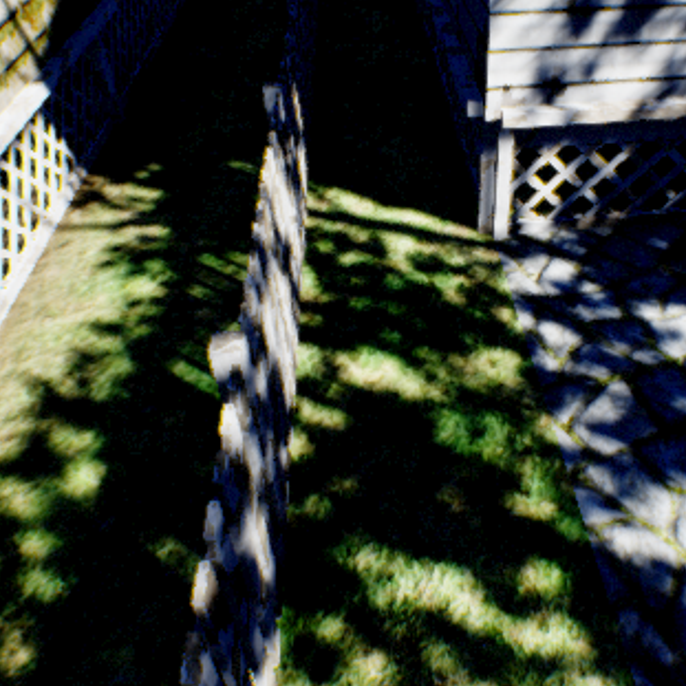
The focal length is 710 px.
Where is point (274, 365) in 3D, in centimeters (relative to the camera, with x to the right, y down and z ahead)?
(-31, 9, 353)

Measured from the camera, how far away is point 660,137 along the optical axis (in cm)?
480

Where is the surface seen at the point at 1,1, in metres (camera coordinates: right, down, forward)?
(-2.37, -2.42, 5.07)

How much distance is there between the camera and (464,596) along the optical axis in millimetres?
3281

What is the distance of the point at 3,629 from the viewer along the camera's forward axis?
3452mm

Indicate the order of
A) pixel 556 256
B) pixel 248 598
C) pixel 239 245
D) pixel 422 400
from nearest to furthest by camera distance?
pixel 248 598 → pixel 422 400 → pixel 556 256 → pixel 239 245

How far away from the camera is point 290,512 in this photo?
12.2 feet

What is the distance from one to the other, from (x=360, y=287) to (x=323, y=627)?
2.41m

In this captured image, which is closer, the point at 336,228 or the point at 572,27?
the point at 572,27

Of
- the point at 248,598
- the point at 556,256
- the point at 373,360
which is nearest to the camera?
the point at 248,598

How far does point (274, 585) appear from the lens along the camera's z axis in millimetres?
3111

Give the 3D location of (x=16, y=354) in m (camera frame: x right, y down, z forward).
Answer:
(-2.05, 0.04, 4.84)

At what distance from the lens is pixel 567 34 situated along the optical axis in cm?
422

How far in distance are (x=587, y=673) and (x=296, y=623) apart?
1263 millimetres

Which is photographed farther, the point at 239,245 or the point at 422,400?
the point at 239,245

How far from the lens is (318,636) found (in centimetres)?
324

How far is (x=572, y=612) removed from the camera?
316 cm

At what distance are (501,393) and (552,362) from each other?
1.37 ft

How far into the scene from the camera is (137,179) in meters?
6.46

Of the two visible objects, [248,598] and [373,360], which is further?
[373,360]

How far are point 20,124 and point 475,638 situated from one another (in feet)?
14.4

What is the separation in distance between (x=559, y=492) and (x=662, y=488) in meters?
0.53

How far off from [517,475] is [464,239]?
2.21 metres
